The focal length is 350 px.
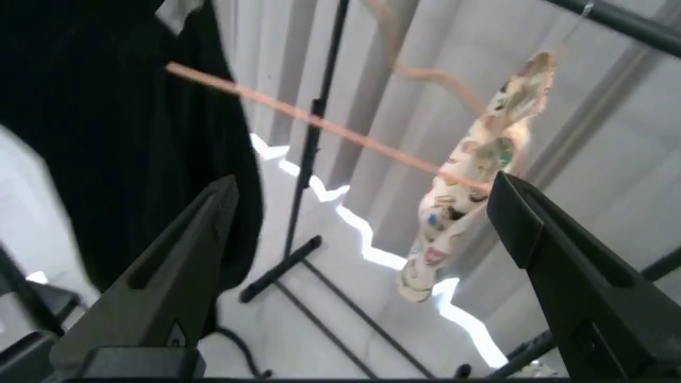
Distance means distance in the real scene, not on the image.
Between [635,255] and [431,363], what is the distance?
27.67 inches

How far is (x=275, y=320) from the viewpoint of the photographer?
1.190 metres

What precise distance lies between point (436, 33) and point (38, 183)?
4.992 feet

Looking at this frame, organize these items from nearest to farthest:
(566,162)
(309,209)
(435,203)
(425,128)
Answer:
1. (435,203)
2. (566,162)
3. (425,128)
4. (309,209)

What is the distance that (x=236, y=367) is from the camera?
106.8 centimetres

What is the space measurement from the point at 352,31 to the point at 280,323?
1038 mm

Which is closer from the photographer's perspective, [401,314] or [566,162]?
[566,162]

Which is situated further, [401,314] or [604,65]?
[401,314]

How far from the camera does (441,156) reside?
116.5cm

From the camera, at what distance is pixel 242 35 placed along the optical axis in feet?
5.269

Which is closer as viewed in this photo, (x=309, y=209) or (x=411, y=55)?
(x=411, y=55)

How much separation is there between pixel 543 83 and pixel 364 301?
3.322 ft

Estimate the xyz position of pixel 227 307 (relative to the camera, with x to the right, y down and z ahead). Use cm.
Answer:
(-37.2, 40.6, 118.3)

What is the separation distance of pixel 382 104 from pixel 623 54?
0.683 metres

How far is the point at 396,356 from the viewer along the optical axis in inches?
47.14

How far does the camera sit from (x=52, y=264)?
112.2 cm

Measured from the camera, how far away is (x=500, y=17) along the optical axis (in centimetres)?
88.3

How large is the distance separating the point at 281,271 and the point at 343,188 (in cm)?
48.5

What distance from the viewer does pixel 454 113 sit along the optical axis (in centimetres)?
107.4

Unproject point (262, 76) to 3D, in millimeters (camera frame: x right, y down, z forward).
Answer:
(-336, -527, 1592)

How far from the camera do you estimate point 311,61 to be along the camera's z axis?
1.360 meters

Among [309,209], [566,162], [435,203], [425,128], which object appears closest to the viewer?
[435,203]

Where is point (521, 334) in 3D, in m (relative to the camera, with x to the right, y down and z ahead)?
(0.644, 0.498, 1.171)
